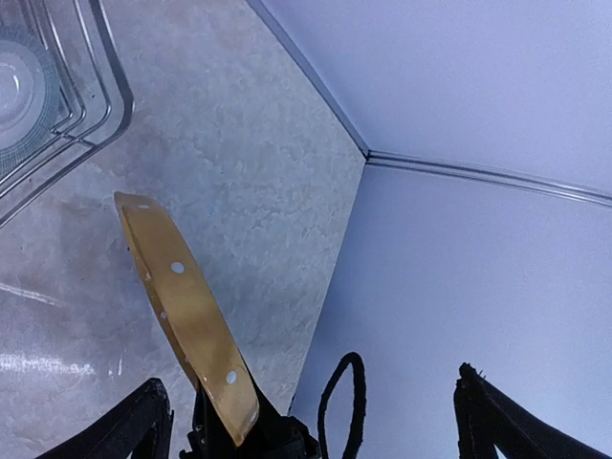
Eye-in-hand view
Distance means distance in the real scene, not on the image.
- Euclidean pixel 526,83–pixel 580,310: 0.51 m
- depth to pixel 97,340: 0.30 m
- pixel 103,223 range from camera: 0.29 m
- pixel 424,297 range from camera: 0.73 m
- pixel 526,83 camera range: 0.39 m
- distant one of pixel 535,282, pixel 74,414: Pixel 535,282
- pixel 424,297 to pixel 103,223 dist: 0.66 m
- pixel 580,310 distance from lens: 0.56 m
